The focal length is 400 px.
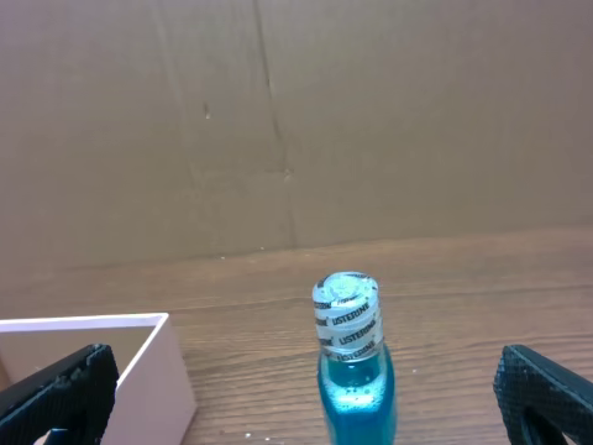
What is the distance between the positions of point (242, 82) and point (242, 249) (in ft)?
0.858

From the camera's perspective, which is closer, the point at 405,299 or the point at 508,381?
the point at 508,381

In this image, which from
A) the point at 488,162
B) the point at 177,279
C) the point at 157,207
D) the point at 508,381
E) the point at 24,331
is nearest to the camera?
the point at 508,381

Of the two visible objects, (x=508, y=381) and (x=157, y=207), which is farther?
(x=157, y=207)

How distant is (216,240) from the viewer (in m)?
0.663

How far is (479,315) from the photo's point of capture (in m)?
0.424

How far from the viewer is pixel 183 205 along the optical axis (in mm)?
647

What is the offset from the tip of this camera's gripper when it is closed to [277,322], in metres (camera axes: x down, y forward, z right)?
(0.082, 0.377, -0.023)

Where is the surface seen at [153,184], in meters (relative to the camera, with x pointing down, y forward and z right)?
(-0.060, 0.638, -0.226)

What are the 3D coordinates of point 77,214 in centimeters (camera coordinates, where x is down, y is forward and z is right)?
(-1.4, 67.6, -36.9)

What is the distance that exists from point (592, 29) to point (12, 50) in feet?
2.584

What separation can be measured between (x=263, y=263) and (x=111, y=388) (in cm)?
52.7

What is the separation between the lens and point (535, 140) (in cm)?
54.6

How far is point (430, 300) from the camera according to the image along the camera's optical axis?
46.4 centimetres

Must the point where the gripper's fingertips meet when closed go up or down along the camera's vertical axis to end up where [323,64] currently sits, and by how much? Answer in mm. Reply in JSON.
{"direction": "up", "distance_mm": 249}

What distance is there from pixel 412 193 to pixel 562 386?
0.544 metres

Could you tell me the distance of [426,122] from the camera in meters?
0.555

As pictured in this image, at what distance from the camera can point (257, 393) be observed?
371 millimetres

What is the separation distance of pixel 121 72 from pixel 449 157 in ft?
1.596

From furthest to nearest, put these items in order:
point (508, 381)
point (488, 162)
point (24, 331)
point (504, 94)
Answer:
point (488, 162), point (504, 94), point (24, 331), point (508, 381)

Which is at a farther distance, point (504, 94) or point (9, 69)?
point (9, 69)

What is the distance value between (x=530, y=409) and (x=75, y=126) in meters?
0.687

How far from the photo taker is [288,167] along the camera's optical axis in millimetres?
603

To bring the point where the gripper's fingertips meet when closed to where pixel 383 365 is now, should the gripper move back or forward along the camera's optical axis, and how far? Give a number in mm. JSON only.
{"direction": "forward", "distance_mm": 94}

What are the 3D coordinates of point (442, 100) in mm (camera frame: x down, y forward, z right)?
(-166, 541, 200)

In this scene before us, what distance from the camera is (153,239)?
0.676 meters

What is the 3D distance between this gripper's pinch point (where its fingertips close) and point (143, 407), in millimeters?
238
